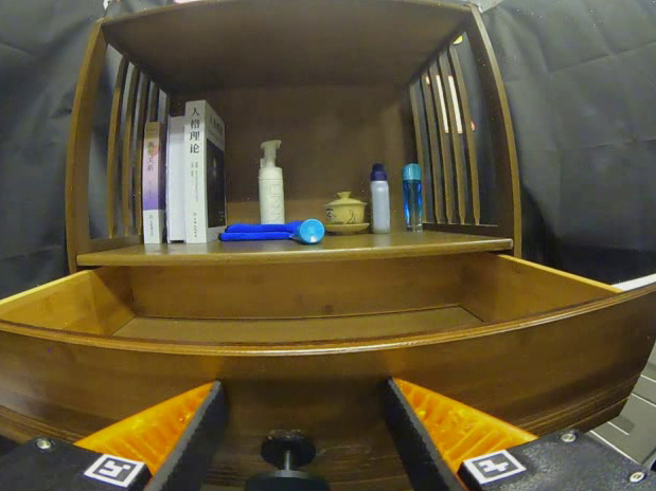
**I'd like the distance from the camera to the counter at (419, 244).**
around 370 millimetres

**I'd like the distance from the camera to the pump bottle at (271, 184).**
around 588 millimetres

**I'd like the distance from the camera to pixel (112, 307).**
around 385 millimetres

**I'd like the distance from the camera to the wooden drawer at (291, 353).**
around 143 millimetres

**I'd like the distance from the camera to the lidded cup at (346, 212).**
around 586 millimetres

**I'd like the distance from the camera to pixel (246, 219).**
around 695 millimetres

